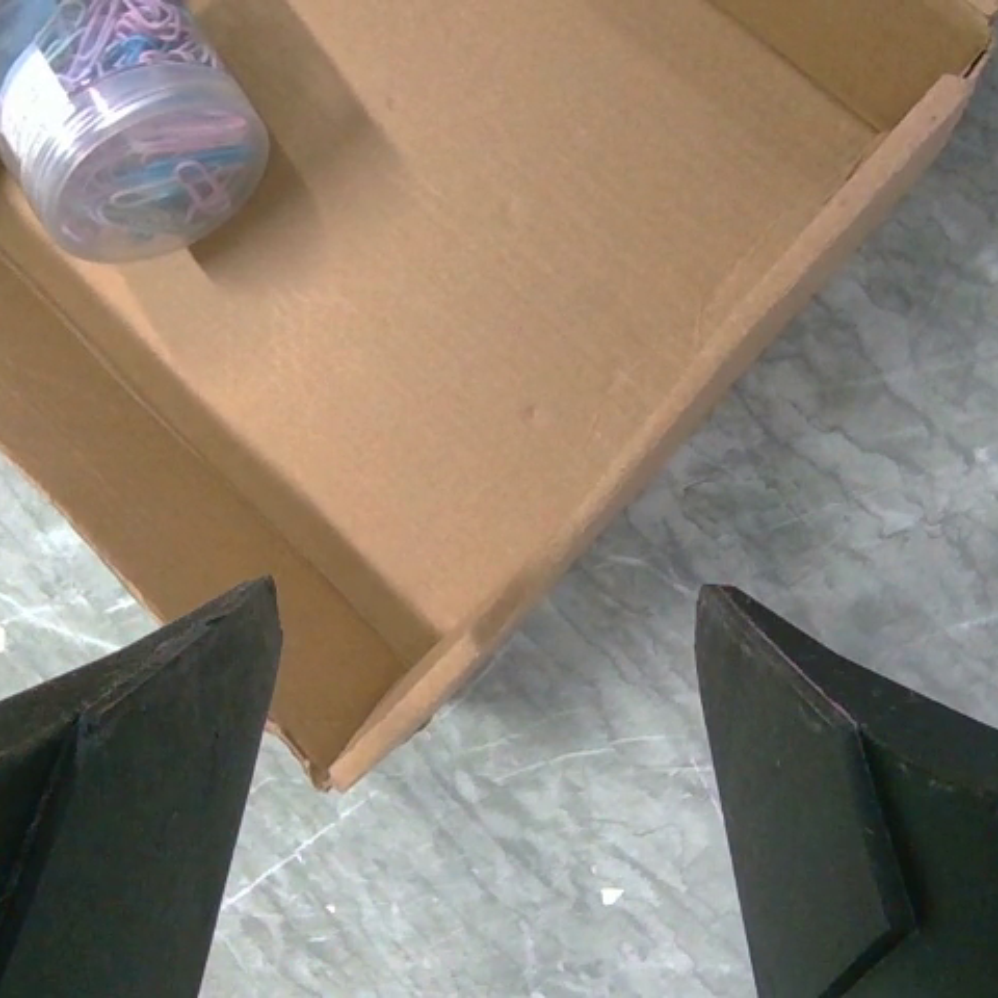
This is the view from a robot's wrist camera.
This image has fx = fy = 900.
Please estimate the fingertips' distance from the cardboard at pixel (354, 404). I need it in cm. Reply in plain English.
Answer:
About 11.4 cm straight-line.
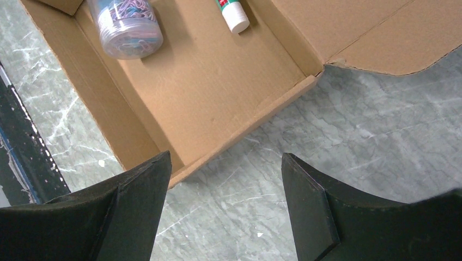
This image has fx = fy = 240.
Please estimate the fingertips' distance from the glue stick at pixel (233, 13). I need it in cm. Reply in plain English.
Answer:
About 14.4 cm straight-line.
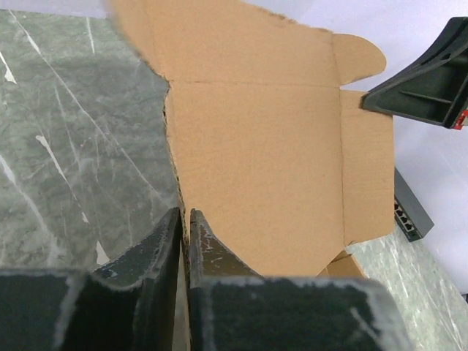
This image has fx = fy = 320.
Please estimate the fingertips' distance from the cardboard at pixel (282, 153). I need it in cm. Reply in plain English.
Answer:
About 13.8 cm straight-line.
